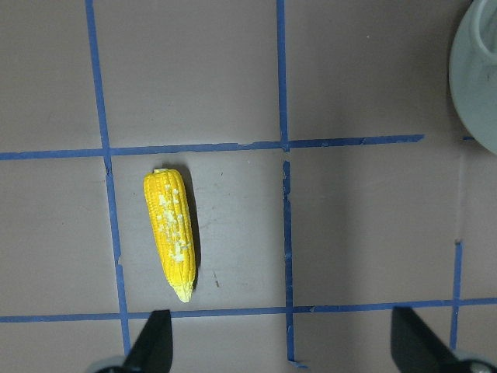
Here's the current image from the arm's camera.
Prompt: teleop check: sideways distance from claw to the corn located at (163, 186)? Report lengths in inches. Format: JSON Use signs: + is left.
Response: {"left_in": 4.8}

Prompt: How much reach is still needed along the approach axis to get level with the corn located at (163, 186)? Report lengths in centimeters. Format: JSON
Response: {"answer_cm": 30.0}

